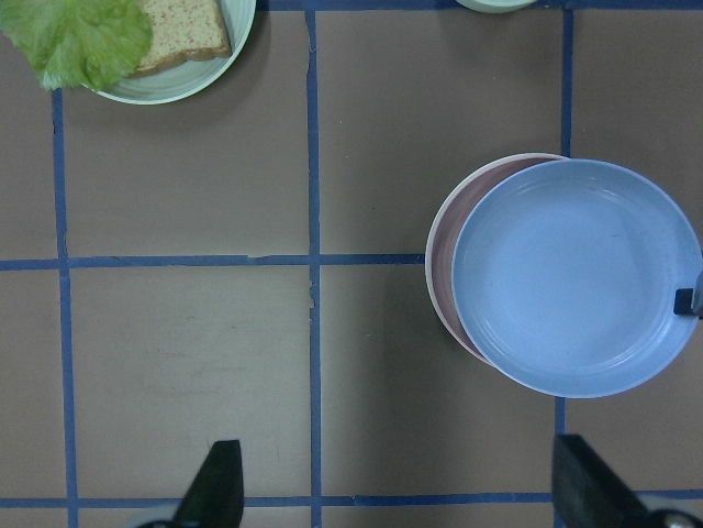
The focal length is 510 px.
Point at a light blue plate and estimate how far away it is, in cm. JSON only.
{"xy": [575, 255], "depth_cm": 44.9}
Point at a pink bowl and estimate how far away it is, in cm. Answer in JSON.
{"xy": [481, 180], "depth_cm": 46.4}
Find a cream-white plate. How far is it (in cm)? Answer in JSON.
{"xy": [181, 81], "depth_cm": 47.4}
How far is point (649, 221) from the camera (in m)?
0.432
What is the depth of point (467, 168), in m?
0.492
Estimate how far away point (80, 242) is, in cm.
48.8
